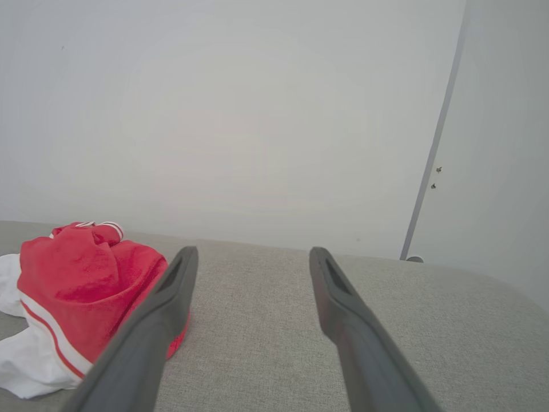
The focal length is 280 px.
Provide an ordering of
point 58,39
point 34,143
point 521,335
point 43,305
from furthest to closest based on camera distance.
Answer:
point 34,143
point 58,39
point 521,335
point 43,305

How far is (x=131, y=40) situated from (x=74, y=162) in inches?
12.19

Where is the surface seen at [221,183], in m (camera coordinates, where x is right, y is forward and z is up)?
(-0.117, 0.619, 0.049)

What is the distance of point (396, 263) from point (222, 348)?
31.5 cm

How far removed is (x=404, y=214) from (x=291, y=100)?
33.2 cm

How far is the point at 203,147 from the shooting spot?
592 mm

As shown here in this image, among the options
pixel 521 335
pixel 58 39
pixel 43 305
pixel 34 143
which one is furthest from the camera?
pixel 34 143

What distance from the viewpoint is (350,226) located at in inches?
25.08

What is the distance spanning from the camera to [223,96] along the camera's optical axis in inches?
21.75

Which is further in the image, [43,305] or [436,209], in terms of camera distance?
[436,209]

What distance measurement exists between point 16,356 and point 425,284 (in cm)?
46.9

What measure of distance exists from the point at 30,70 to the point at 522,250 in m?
1.141

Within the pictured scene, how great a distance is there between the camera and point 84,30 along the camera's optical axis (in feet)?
1.711

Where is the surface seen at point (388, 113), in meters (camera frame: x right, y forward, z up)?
(0.212, 0.547, 0.174)

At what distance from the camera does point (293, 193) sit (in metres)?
0.617

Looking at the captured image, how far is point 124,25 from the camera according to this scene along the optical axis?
517 millimetres

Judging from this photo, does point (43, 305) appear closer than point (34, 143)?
Yes

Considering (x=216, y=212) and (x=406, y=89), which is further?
(x=216, y=212)

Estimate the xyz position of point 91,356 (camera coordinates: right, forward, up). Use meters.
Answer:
(-0.146, 0.212, -0.121)

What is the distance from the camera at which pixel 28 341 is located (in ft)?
0.710

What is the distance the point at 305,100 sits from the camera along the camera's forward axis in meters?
0.547

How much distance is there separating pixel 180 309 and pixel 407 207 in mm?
611

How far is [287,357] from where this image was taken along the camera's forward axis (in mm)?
268
